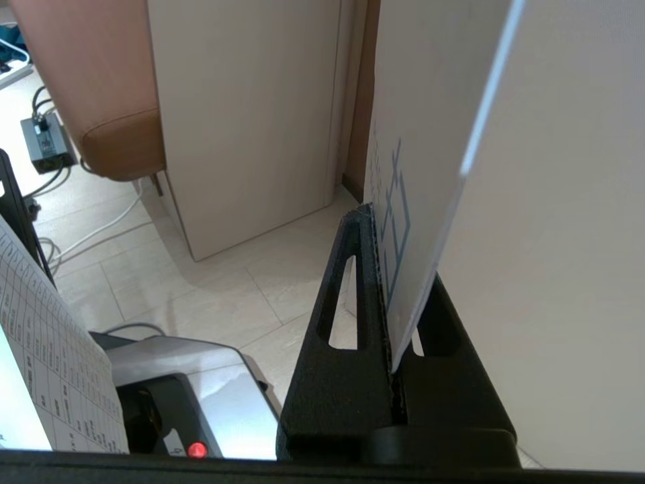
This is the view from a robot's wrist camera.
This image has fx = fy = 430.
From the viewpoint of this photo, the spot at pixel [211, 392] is 702 millimeters away.
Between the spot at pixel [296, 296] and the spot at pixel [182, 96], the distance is 505 millimeters.
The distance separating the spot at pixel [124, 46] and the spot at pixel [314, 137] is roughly 449 millimeters.
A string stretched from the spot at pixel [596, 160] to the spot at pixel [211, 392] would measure 621 millimeters.
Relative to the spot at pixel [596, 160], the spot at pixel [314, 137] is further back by 622 millimeters.
